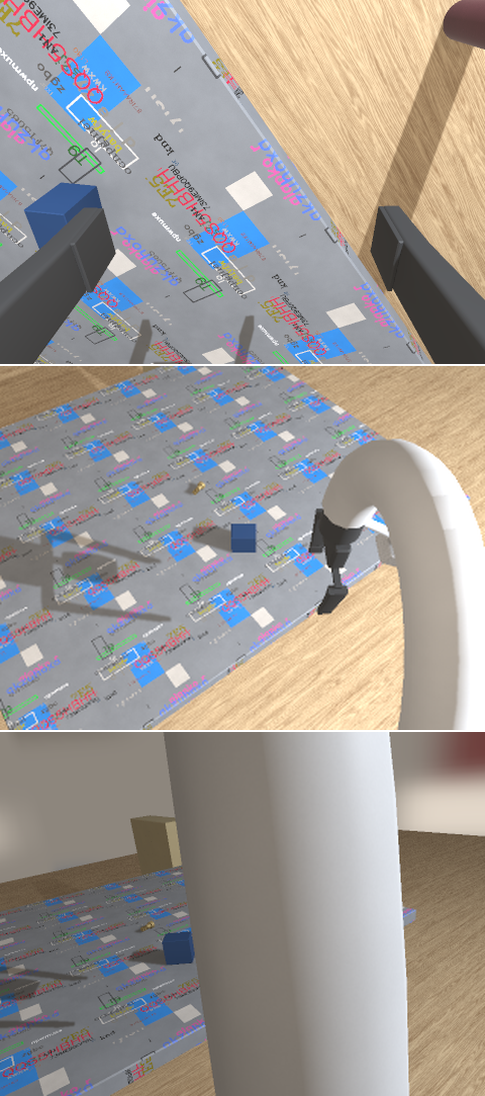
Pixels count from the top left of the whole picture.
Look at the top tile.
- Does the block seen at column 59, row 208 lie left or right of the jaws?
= left
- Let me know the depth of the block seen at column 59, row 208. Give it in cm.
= 31.3
